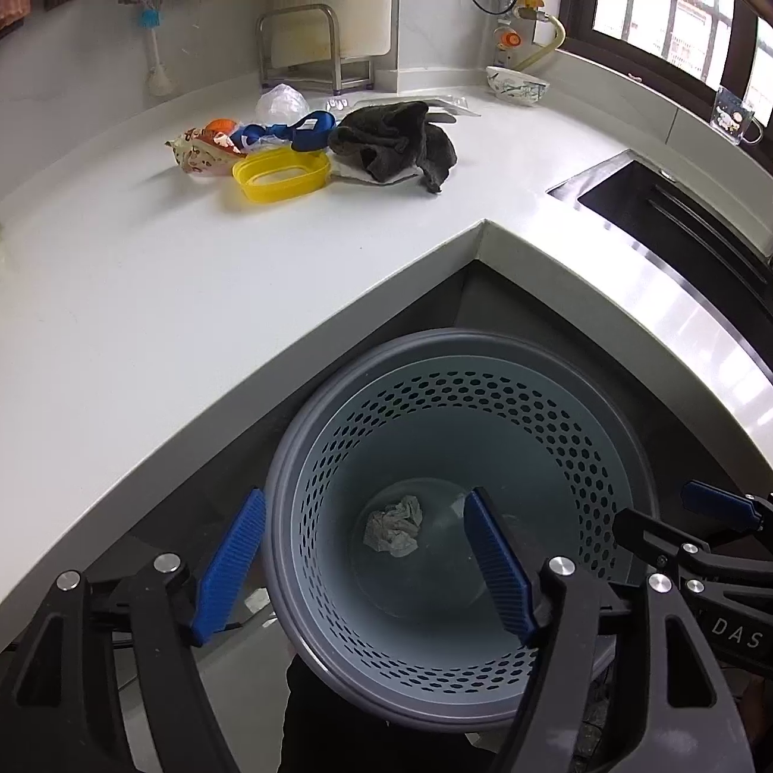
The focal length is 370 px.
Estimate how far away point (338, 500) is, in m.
0.324
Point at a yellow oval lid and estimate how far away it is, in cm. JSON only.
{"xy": [281, 173], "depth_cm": 25.3}
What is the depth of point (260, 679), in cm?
67.3
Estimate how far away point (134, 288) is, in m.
0.186
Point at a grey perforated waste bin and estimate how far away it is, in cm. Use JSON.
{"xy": [459, 340], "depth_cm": 24.5}
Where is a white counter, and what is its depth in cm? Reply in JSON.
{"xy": [126, 310], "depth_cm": 17.7}
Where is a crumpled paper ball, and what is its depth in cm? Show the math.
Pixel: (393, 525)
Edge pixels: (367, 519), (419, 529)
Apparent size = √((419 - 367)² + (529 - 519)²) = 53 px
Physical size ≈ 6.1 cm
Depth = focal length · physical size / apparent size = 370 · 6.1 / 53 = 42.6 cm
